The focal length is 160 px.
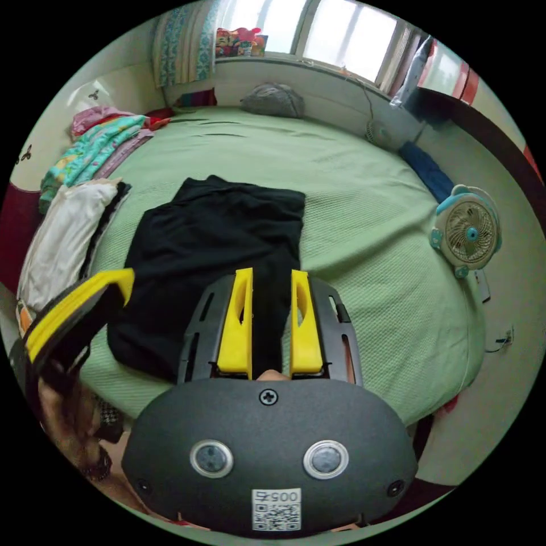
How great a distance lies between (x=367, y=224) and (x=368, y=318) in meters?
0.218

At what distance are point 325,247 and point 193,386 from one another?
0.272 m

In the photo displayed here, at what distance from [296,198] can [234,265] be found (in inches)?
6.76

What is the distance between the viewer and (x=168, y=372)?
165 mm

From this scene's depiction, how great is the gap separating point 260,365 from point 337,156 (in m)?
0.707

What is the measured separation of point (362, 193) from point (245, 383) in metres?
0.498

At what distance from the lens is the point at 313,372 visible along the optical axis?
0.198 feet

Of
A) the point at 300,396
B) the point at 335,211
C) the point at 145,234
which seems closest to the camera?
the point at 300,396

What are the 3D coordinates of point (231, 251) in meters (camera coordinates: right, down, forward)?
(-0.068, -0.039, 0.238)

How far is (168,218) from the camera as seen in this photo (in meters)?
0.243

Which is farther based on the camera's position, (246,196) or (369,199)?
(369,199)

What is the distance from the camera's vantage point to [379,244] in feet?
0.941

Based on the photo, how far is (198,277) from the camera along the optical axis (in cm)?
21.6

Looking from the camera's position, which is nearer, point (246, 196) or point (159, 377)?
point (159, 377)

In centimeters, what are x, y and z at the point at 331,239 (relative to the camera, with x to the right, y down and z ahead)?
(10.8, -7.1, 28.4)

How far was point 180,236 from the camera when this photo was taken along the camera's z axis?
0.240 meters

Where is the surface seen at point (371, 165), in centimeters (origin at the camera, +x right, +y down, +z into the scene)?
(42.7, -49.1, 52.1)

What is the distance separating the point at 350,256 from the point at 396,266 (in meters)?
0.127

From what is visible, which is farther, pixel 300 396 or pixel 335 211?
pixel 335 211

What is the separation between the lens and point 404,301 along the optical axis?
0.250 metres

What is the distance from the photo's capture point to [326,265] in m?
0.245

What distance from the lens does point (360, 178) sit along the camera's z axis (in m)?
0.429

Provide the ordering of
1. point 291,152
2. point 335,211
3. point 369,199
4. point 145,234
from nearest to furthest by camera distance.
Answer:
1. point 145,234
2. point 335,211
3. point 369,199
4. point 291,152
